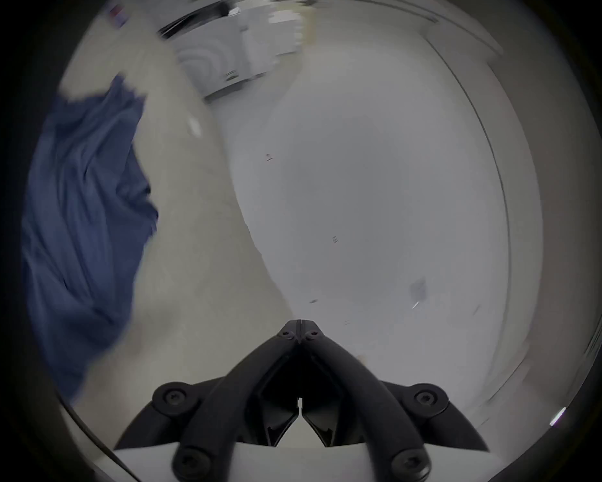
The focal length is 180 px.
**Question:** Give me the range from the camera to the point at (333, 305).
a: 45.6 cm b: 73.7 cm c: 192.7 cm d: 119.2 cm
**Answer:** d

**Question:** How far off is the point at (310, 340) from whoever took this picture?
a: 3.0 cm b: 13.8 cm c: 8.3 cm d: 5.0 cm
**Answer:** c

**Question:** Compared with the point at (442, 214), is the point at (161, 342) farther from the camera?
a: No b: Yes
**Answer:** a

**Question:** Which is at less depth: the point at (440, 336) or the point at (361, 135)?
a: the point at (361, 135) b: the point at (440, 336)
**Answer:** a

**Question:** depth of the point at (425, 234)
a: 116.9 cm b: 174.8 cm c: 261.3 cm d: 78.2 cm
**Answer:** a

